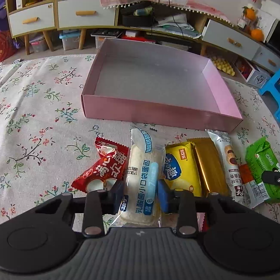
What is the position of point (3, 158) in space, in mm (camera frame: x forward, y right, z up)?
(158, -185, -23)

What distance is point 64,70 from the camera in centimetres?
26.9

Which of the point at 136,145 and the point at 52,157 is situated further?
the point at 52,157

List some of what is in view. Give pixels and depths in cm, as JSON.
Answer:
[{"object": "red packet", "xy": [104, 167], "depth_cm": 15.3}, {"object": "green packet", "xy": [263, 166], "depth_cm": 18.2}, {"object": "floral tablecloth", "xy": [25, 121], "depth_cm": 19.6}, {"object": "cookie packet", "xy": [229, 163], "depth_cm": 18.7}, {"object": "yellow packet", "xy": [181, 167], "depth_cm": 16.5}, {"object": "gold bar", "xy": [209, 166], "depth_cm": 17.0}]

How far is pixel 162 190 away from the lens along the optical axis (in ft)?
0.377

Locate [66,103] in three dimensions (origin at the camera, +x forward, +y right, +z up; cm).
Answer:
(22.5, -11.3, 5.8)

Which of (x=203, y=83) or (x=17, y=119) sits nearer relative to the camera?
(x=17, y=119)

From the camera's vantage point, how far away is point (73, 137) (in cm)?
19.5

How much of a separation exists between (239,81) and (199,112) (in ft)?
3.693

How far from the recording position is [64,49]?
0.873 meters

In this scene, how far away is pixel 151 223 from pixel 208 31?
103.5 cm

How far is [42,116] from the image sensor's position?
0.205 meters

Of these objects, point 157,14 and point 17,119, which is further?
point 157,14

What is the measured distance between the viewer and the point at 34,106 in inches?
8.35

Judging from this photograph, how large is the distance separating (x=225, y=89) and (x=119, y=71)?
8.04 inches

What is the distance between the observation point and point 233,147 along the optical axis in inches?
9.25

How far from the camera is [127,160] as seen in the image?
16.4cm

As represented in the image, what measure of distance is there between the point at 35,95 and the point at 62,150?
0.130 m
